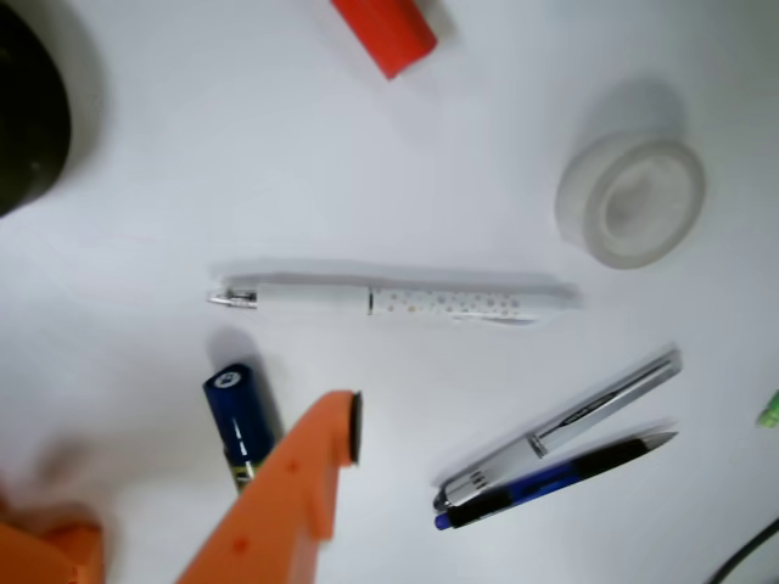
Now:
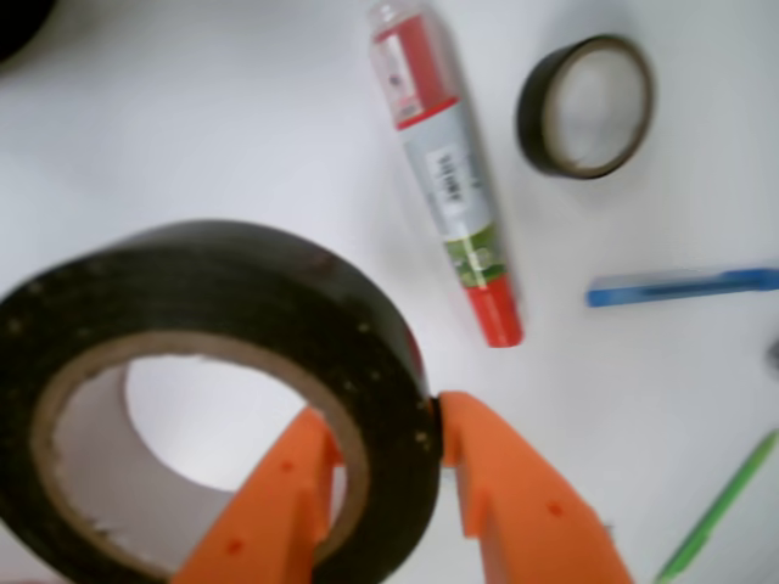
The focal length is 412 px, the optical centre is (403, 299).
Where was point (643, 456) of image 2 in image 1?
[706, 248]
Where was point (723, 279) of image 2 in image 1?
out of view
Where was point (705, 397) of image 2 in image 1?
out of view
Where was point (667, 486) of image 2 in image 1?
[751, 290]
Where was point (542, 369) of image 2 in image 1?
[508, 121]
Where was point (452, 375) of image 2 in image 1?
[360, 150]
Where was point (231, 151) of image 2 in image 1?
out of view
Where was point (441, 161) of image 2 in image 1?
out of view
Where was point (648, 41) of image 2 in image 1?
out of view
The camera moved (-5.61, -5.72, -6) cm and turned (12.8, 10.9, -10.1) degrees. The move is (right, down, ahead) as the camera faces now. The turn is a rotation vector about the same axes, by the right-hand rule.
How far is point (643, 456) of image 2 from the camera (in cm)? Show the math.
Same point in image 1: (706, 248)
Lens distortion: small
Without the rotation = (706, 248) rotated by (-12.8, -10.9, 10.1) degrees = (597, 383)
Disparity in y = 383 − 456 = -73 px
Pixels from centre = 383 − 299 = 84 px
Depth = (focal length × move down − pixels from centre × move ahead) / disparity = (412 × (-5.72) − 84 × (-6)) / (-73) = (-2356.64 − (-504)) / (-73) = -1852.64 / (-73) = 25.4 cm
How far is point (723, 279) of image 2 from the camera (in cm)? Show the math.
Same point in image 1: out of view, so can't triangulate
Depth ≈ 22.0 cm
